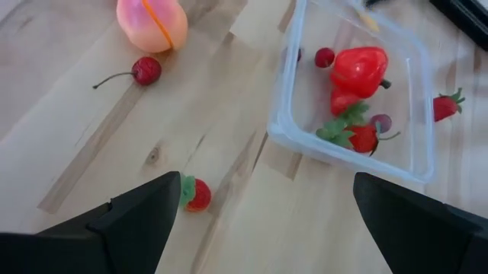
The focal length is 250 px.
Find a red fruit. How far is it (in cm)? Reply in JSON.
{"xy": [324, 55], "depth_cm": 28.3}
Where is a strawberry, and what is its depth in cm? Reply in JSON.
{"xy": [446, 103], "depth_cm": 34.1}
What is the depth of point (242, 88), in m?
0.252
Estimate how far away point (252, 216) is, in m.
0.223
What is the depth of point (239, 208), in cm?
22.1
